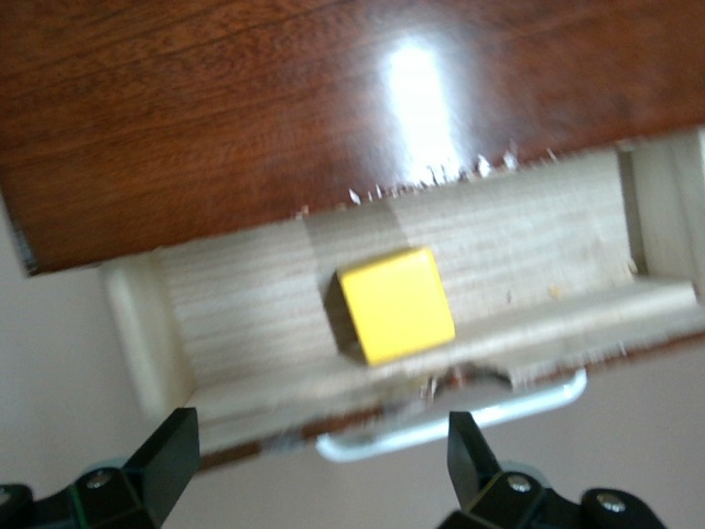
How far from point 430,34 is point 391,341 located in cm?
14.2

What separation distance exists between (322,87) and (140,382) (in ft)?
0.552

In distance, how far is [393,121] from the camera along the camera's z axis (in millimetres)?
174

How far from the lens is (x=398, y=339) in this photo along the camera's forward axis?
0.221m

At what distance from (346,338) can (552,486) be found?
0.944 ft

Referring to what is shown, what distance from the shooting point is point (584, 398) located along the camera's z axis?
0.403 meters

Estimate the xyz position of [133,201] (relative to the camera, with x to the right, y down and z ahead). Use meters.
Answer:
(-0.088, -0.026, 0.169)

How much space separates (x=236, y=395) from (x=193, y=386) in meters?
0.038

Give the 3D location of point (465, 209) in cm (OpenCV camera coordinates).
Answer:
(6.9, -3.5, 26.8)

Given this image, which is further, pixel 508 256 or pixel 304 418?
pixel 508 256

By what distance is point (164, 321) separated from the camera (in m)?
0.243

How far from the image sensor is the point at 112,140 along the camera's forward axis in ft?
0.546

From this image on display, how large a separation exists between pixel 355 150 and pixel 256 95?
45 mm

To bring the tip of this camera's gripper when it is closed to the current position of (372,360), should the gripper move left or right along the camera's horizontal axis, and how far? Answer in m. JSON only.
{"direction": "right", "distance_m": 0.020}

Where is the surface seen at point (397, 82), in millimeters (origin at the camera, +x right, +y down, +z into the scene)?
(17, -75, 173)

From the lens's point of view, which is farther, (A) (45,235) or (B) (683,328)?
(B) (683,328)

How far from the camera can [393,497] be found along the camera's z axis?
1.324 feet

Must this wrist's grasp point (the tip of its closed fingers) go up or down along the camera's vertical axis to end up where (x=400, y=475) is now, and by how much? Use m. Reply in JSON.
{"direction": "down", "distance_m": 0.139}

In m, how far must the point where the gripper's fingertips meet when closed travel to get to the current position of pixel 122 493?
0.077

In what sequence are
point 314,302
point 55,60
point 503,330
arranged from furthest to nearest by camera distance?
point 314,302
point 503,330
point 55,60

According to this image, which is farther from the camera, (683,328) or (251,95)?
(683,328)

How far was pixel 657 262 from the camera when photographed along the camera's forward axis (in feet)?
0.885

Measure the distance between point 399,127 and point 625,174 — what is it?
0.605 feet

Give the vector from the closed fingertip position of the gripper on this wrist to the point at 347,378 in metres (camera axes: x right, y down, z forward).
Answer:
(0.007, 0.001, 0.067)

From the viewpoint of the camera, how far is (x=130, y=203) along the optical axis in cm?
16.9

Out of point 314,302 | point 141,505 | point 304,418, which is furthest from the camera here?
point 314,302

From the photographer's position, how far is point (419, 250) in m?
0.224
